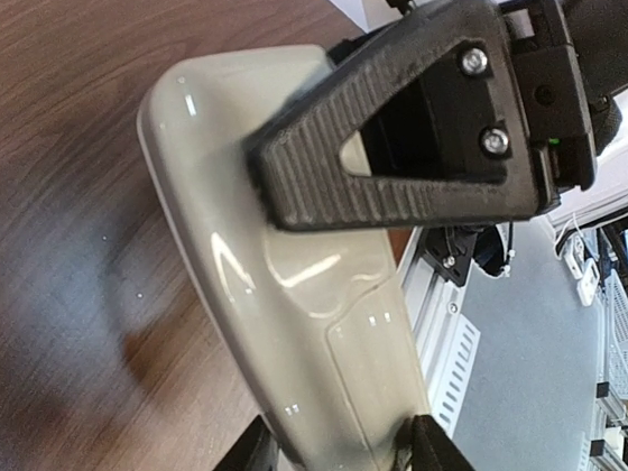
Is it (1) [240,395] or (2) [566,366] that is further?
(2) [566,366]

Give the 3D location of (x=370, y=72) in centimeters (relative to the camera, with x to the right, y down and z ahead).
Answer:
(1.0, -3.1, 6.6)

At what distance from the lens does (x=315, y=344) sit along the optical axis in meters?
0.069

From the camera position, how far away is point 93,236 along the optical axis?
0.208 metres

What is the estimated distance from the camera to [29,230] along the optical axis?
185mm

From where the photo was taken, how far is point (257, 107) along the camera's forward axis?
6.3 centimetres

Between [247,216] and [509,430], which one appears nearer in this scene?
[247,216]

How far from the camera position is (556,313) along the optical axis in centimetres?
48.5

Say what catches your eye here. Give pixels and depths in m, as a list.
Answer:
- battery cover (365, 381): 0.076 m
- remote control (229, 247): 0.061 m
- brown table (61, 179): 0.205 m

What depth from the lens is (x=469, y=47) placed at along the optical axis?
0.079 m

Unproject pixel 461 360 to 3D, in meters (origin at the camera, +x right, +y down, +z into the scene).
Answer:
(0.143, 0.123, 0.337)

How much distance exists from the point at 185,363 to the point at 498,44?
0.222 meters

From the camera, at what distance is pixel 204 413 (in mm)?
207

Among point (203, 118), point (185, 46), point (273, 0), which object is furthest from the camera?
point (273, 0)

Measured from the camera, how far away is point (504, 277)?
1.404 feet

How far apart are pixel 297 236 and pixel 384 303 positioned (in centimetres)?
2.6

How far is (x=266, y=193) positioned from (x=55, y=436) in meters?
0.204

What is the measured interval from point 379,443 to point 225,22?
37.5 centimetres
